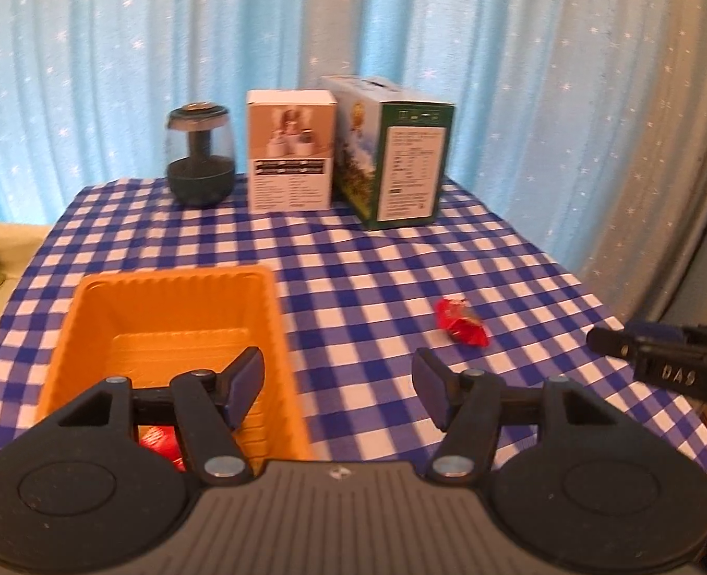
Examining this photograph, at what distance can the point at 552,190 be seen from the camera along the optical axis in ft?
3.050

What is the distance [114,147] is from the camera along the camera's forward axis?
0.827 m

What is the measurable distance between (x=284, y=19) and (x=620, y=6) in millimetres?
851

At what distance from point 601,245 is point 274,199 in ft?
3.611

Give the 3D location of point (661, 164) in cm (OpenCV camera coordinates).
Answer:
(97.2, -35.9, 88.7)

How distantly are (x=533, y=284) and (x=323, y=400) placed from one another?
0.360 metres

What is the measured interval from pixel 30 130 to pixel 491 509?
1267 mm

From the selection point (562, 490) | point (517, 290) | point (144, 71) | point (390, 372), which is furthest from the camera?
point (144, 71)

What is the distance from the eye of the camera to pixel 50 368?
0.251 metres

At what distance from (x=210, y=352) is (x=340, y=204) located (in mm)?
375

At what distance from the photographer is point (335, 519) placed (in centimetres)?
5.1

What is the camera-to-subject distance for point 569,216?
993 millimetres

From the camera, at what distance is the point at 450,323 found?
1.356 ft

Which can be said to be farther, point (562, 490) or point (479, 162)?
point (479, 162)

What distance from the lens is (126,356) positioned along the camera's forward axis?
35.5 cm

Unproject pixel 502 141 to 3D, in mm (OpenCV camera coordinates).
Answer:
(374, -356, 871)

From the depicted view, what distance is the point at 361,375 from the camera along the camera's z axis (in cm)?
38.6

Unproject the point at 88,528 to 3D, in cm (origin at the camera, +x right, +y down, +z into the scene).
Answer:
(-3.9, 3.7, 4.0)

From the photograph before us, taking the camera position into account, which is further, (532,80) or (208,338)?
(532,80)

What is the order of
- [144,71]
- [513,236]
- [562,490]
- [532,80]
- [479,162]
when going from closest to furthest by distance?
[562,490]
[513,236]
[144,71]
[532,80]
[479,162]

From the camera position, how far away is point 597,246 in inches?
44.66

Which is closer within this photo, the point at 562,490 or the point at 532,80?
the point at 562,490

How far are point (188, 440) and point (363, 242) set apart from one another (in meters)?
0.515
